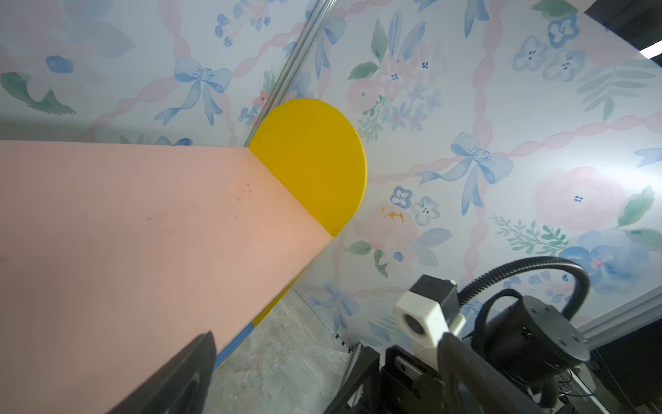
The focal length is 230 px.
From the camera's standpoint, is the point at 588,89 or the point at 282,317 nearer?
the point at 588,89

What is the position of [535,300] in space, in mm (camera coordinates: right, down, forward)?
(208, 81, 228)

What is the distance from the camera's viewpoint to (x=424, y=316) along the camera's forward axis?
173 mm

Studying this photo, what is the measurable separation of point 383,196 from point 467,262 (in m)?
0.281

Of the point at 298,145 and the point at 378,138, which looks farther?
the point at 378,138

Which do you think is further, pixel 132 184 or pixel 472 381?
pixel 132 184

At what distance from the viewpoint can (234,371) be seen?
52.6 centimetres

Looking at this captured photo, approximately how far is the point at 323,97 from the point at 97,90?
0.514 m

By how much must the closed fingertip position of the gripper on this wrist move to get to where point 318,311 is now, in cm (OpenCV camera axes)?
(-2.6, 28.8, 75.3)

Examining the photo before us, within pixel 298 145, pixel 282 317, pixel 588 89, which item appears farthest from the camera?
pixel 282 317

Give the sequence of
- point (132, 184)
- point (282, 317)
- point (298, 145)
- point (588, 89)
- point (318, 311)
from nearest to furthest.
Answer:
point (132, 184) < point (298, 145) < point (588, 89) < point (282, 317) < point (318, 311)

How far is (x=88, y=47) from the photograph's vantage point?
0.371 m

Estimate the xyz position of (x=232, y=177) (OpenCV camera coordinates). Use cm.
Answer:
(-12.0, -4.3, 29.9)

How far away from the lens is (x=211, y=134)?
681 mm

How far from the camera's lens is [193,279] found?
17.7cm

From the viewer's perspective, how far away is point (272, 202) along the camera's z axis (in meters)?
0.317

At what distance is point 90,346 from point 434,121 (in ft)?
2.242

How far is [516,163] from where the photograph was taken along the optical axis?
1.772 feet

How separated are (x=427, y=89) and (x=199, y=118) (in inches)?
23.54

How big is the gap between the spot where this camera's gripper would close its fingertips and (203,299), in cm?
11.9

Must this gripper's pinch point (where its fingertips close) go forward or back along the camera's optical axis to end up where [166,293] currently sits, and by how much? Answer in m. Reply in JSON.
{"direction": "forward", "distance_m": 0.065}

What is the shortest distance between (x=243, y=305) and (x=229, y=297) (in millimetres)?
13

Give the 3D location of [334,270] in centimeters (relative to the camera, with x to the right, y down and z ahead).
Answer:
(3.0, 18.9, 81.0)

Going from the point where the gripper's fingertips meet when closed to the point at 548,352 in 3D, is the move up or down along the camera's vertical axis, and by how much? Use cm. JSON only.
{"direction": "down", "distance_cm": 5.9}

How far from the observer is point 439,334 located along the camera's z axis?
17.9cm

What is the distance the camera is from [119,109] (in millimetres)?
462

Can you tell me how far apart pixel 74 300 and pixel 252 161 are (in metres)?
0.263
